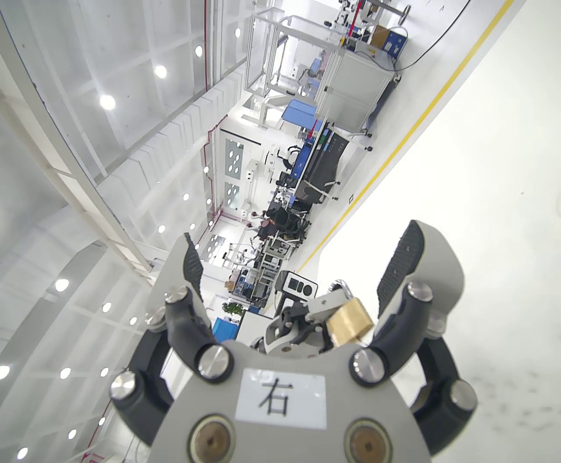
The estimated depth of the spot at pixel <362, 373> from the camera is 6 cm.
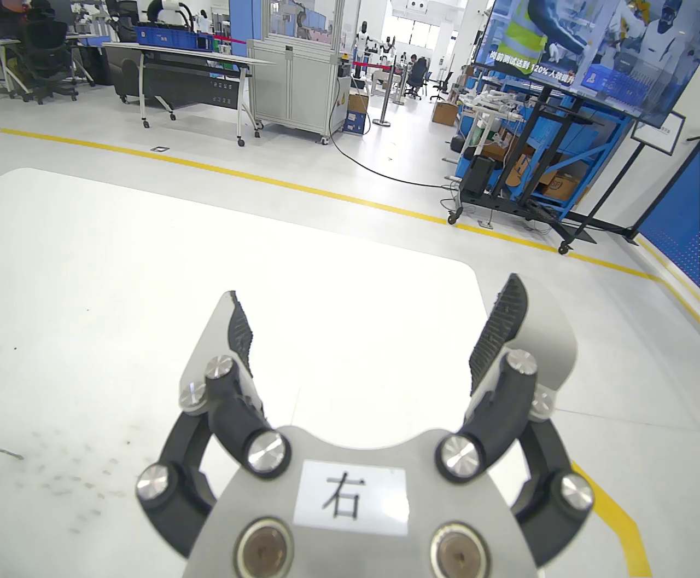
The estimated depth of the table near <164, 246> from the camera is 41 cm.
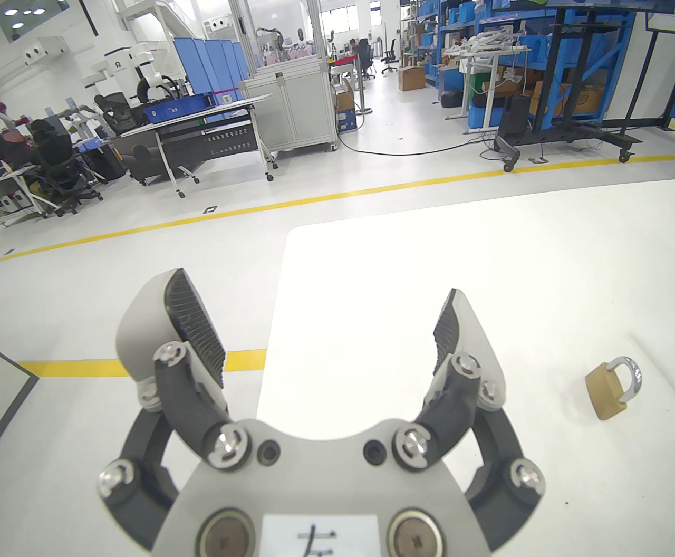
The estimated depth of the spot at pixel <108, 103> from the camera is 293 cm.
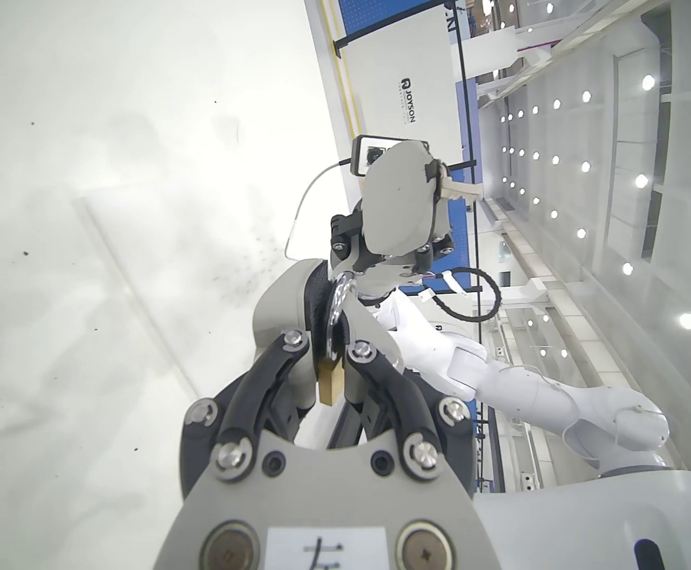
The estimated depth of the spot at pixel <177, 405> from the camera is 23 cm.
